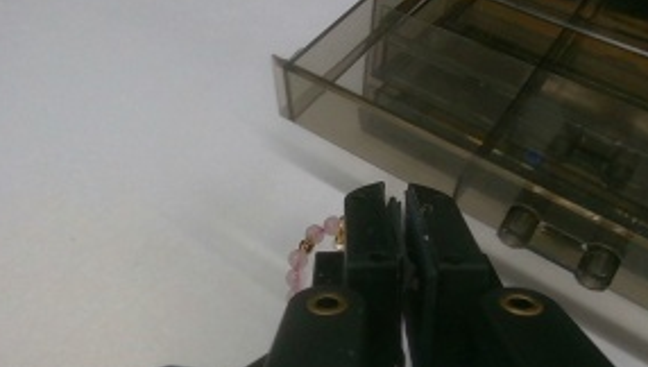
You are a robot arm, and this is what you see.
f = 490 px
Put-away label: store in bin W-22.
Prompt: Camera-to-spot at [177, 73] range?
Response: 326 millimeters

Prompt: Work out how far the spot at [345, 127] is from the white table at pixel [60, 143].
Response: 188 millimeters

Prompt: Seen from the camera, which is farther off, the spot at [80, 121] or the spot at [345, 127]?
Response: the spot at [80, 121]

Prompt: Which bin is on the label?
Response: W-22

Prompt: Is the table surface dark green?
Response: No, it's white.

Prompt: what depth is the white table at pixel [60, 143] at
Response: 285 millimeters

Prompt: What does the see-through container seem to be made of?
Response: It seems to be made of tinted, transparent plastic.

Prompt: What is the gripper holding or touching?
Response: Possibly the beaded bracelet; it's hard to tell.

